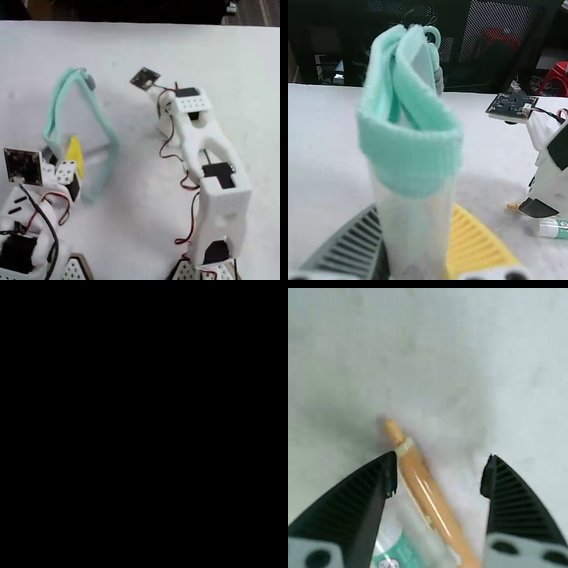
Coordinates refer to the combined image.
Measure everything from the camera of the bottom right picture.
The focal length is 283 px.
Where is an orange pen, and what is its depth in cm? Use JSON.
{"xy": [422, 486], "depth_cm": 15.1}
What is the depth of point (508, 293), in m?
0.135
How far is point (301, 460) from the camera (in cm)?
14.2
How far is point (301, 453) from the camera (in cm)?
14.1
